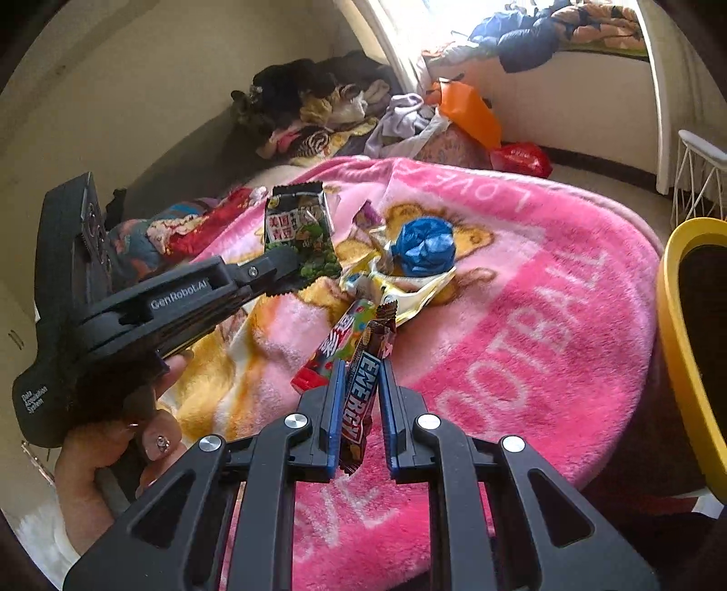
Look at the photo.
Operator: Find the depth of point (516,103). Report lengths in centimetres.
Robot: 103.4 centimetres.
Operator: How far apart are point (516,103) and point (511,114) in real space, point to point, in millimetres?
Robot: 86 millimetres.
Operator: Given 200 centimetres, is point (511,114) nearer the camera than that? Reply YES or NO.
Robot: YES.
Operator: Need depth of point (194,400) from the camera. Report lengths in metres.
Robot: 0.267 metres.
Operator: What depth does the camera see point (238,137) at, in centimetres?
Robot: 168.7 centimetres.
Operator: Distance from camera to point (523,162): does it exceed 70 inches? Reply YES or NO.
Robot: NO.
